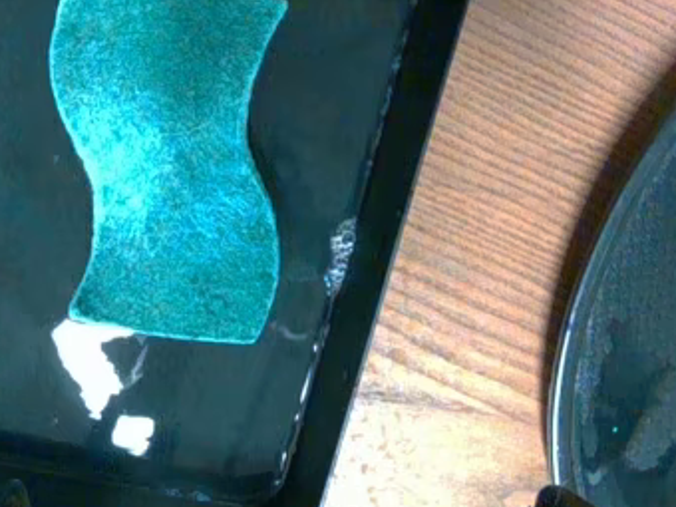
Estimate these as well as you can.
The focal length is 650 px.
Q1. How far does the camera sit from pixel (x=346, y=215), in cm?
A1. 24.4 cm.

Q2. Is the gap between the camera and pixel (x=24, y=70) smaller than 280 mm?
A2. Yes.

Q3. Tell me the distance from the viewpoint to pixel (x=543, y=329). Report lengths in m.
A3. 0.272 m.

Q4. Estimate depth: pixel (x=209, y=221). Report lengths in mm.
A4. 221 mm.

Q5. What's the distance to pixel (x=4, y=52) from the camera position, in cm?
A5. 21.3 cm.

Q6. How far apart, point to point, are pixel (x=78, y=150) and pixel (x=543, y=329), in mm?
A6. 194 mm.

